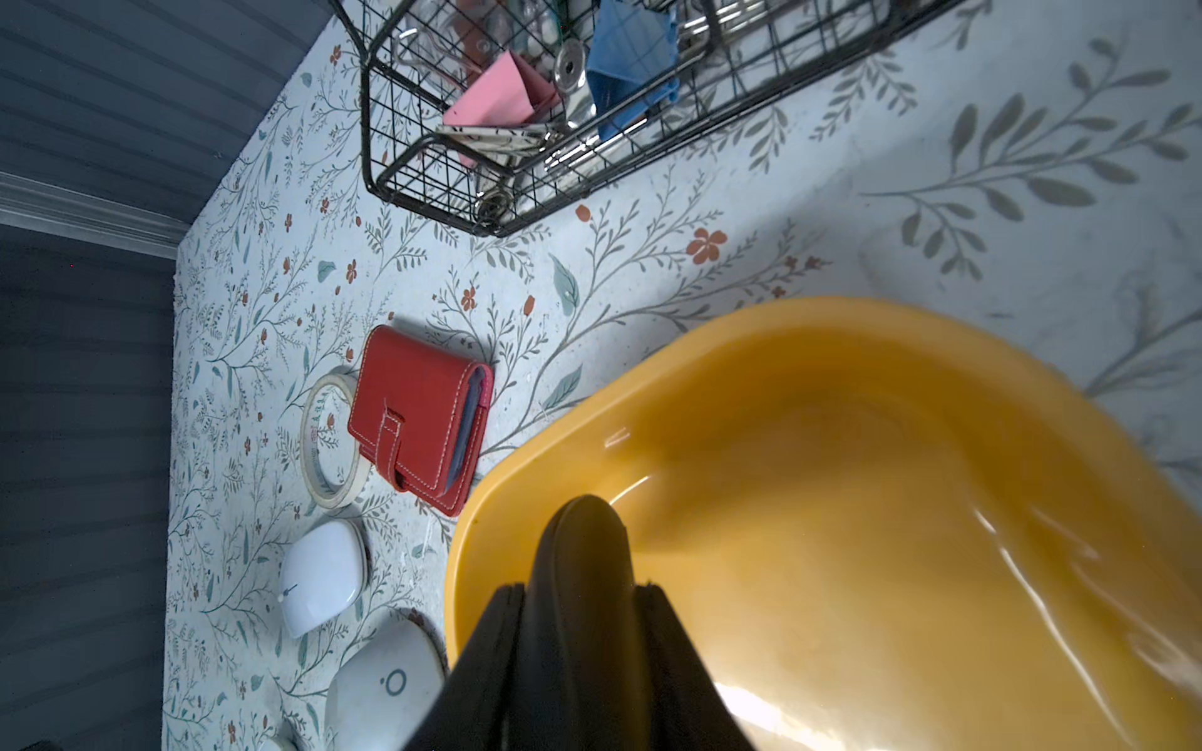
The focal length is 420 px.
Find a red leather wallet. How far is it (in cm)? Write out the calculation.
Position in the image: (423, 395)
Endpoints: (397, 490), (436, 347)
Span in pixels = √((436 - 397)² + (490 - 347)²) = 148 px
Real span ≈ 8.1 cm
Distance = focal length × real span / span in pixels = 420 × 8.1 / 148 = 23.0 cm
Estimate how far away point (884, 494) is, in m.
0.123
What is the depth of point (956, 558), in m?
0.114
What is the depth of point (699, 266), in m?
0.164
